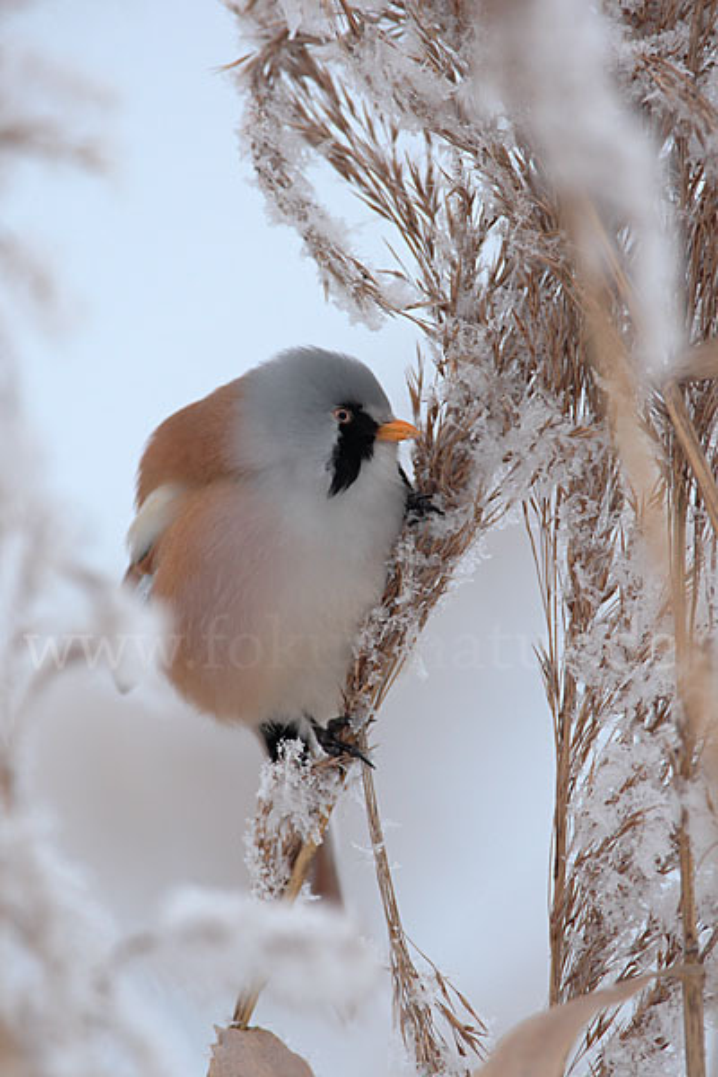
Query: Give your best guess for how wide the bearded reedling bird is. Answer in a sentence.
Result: The physical width of the bearded reedling bird comes out to 5 cm.
